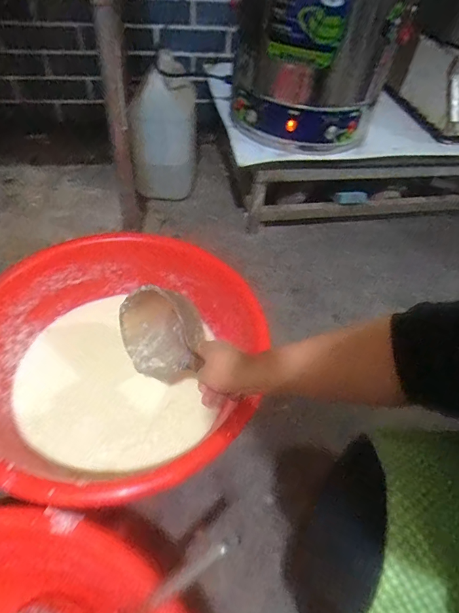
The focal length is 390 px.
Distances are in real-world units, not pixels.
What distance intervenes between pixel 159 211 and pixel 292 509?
32.69 inches

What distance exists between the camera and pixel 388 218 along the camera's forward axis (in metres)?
1.236

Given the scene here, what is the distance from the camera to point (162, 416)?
2.395 ft

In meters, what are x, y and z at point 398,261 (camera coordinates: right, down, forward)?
(0.559, -0.147, 1.304)

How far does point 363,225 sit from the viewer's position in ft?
4.033

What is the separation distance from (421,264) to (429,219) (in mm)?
162

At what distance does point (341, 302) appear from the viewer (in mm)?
986

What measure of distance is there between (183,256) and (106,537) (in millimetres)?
516

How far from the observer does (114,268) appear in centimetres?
84.0

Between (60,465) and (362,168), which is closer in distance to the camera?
(60,465)

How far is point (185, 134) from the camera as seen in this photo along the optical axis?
1107 millimetres

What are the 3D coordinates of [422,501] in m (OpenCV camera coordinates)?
(0.144, 0.145, 0.293)

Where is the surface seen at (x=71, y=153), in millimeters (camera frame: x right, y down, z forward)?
(-548, -529, 1365)

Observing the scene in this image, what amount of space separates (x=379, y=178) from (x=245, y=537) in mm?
931

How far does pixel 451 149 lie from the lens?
3.488 ft

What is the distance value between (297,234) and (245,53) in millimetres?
472

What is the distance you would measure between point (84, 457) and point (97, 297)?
362 millimetres

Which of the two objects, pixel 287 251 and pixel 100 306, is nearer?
pixel 100 306

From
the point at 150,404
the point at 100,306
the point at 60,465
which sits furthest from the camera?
the point at 100,306

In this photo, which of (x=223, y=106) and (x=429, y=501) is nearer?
(x=429, y=501)

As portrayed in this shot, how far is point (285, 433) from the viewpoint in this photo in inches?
28.91

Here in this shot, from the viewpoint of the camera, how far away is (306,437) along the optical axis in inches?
28.65

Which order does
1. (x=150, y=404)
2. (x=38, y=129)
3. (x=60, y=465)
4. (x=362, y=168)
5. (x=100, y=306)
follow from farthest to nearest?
(x=38, y=129) → (x=362, y=168) → (x=100, y=306) → (x=150, y=404) → (x=60, y=465)
